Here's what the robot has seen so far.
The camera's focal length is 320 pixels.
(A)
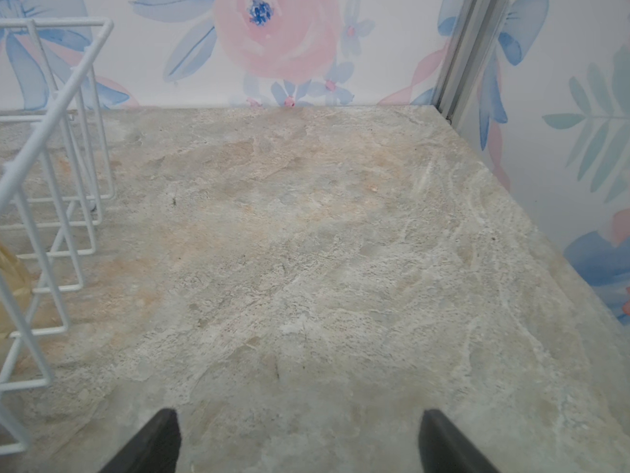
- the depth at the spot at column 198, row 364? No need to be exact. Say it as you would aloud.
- One hundred seventy-seven millimetres
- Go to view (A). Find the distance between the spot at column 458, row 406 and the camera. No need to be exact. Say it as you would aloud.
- One hundred seventy-six millimetres
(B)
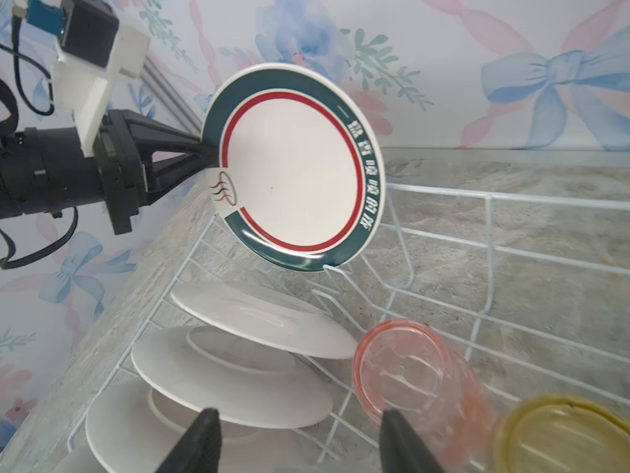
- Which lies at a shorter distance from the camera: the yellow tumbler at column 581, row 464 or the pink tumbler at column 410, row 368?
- The yellow tumbler
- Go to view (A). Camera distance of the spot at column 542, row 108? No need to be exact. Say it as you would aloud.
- Three hundred forty-one millimetres
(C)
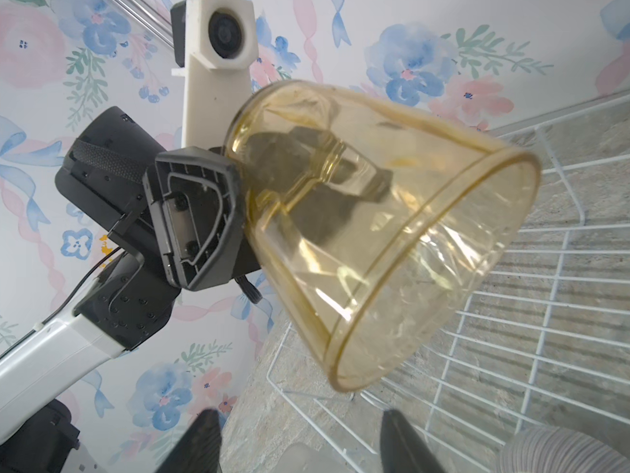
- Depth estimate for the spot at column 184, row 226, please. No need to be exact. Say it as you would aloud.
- One hundred forty-eight millimetres
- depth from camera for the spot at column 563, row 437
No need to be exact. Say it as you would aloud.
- Two hundred twenty-seven millimetres
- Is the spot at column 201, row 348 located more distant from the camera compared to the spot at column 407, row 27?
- Yes
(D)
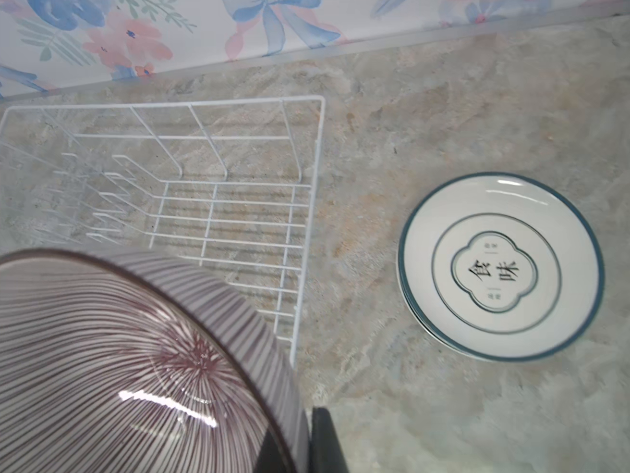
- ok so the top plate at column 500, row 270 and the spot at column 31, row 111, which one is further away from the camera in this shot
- The spot at column 31, row 111
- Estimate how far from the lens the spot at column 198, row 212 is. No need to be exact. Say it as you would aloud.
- Four hundred fifty-seven millimetres
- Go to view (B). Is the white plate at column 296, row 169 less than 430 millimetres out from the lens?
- Yes
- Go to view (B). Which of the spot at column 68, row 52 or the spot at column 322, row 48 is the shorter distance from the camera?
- The spot at column 68, row 52
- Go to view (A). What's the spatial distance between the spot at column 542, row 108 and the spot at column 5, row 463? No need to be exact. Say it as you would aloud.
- Four hundred seventy-eight millimetres
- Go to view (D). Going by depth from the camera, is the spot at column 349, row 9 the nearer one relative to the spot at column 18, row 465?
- No
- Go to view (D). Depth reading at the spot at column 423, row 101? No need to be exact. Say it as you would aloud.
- Four hundred forty-four millimetres
